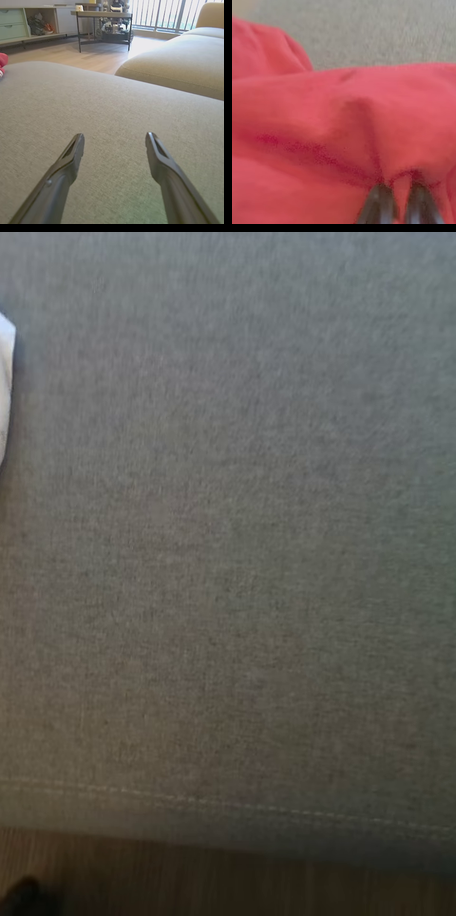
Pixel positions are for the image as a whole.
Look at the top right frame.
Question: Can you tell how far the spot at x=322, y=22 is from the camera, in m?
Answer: 0.20 meters

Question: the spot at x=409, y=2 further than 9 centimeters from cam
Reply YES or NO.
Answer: YES

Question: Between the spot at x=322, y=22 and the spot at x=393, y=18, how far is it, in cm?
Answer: 4 centimeters

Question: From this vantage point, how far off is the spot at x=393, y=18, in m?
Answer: 0.19 meters

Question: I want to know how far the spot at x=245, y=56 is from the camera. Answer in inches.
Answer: 5 inches

